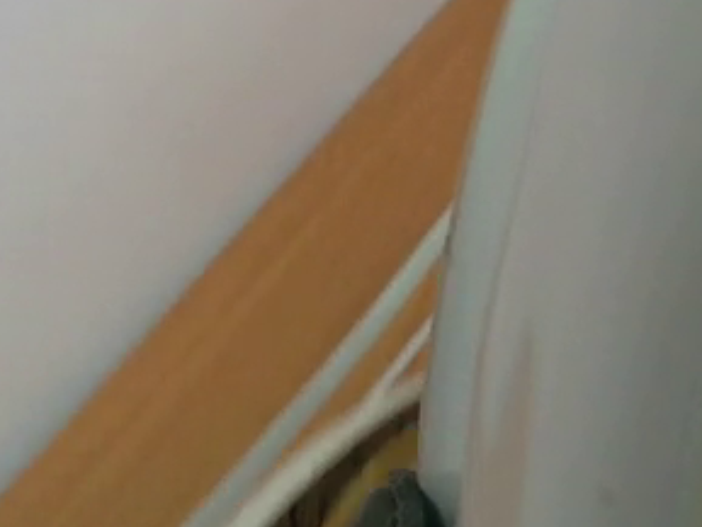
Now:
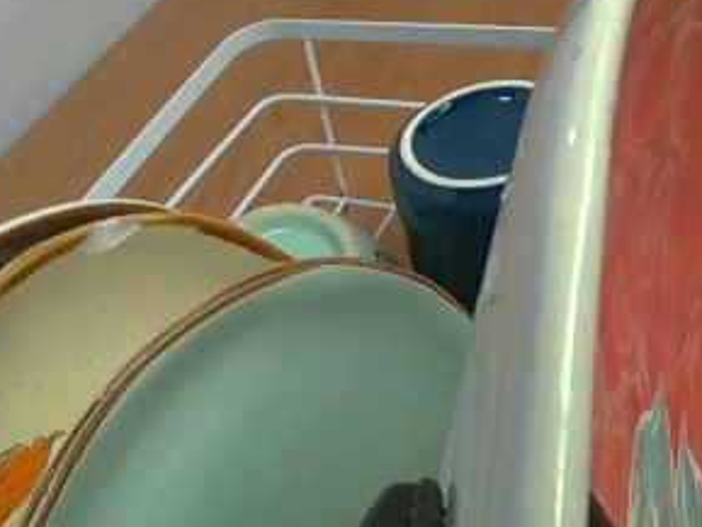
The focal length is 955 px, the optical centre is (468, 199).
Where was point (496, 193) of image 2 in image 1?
out of view
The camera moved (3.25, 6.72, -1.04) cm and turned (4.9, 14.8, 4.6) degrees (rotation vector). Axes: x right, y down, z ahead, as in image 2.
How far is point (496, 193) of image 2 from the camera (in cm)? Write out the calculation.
Same point in image 1: out of view, so can't triangulate
Estimated depth ≈ 34.4 cm
